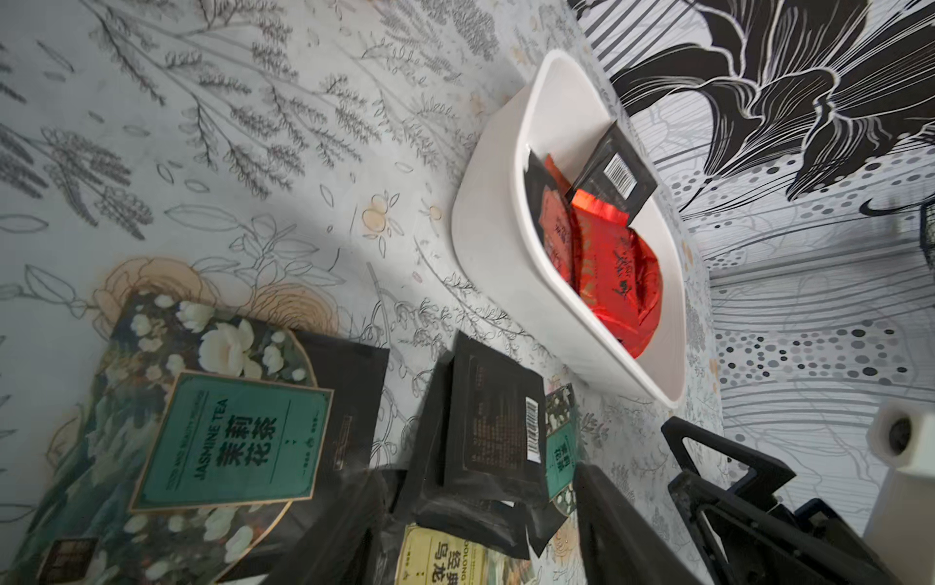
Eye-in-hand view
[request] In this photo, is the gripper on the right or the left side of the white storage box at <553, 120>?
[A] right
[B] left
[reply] B
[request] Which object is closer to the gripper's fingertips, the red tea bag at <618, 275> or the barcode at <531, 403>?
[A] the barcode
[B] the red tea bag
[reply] A
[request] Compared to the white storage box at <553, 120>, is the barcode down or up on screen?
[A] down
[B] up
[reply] A
